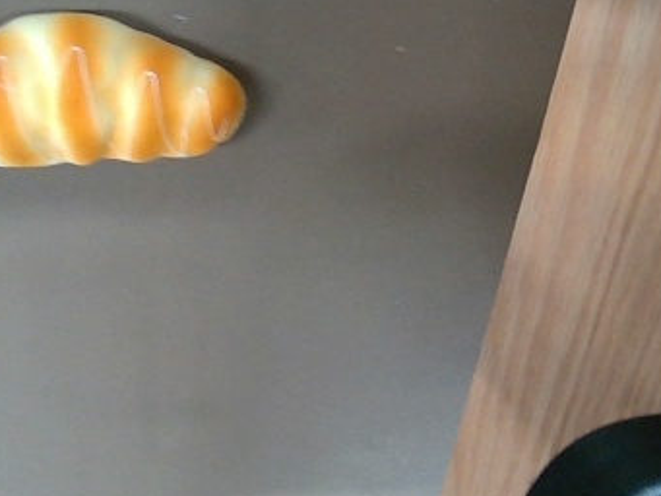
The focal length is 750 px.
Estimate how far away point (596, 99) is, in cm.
17.0
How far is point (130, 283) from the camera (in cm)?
38.1
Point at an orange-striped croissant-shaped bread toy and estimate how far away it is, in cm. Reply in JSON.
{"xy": [68, 90], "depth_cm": 29.0}
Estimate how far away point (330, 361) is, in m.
0.430
